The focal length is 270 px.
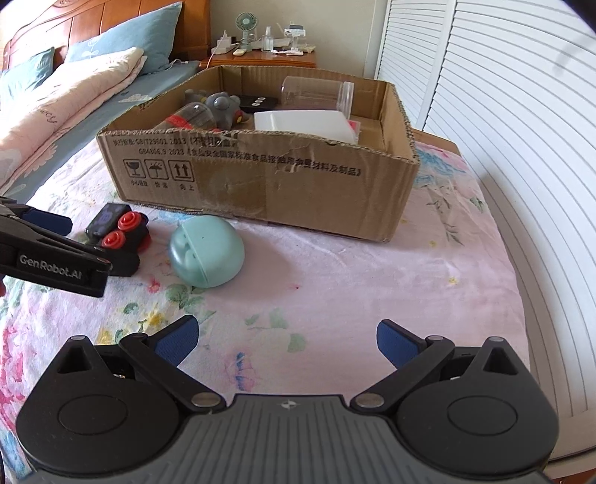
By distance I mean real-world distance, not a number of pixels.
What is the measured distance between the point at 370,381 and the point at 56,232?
0.275m

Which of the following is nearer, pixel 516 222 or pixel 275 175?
pixel 275 175

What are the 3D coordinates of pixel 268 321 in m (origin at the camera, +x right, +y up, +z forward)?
(-0.012, -0.041, 0.168)

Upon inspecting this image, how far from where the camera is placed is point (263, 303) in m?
0.176

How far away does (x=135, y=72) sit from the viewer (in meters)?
0.790

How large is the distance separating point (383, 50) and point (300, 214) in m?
1.364

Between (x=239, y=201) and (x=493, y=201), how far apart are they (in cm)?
43.5

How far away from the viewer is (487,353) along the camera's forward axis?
0.068 m

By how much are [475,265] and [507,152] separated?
0.305m

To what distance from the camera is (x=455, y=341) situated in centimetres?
15.5

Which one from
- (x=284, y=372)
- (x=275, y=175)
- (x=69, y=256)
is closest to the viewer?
(x=69, y=256)

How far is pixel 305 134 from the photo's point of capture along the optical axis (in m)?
0.155

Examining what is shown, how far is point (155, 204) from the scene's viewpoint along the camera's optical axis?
0.226m

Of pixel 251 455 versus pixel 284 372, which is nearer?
pixel 251 455

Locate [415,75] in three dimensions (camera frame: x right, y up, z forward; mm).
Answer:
(426, 607, 719)

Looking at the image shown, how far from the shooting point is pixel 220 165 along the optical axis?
181mm

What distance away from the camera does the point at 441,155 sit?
1.057 feet

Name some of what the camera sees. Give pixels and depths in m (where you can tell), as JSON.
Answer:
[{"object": "case", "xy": [207, 251], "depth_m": 0.173}, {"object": "quilt", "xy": [75, 89]}, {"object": "toy", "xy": [119, 231], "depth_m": 0.174}, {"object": "box", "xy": [261, 179], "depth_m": 0.183}]
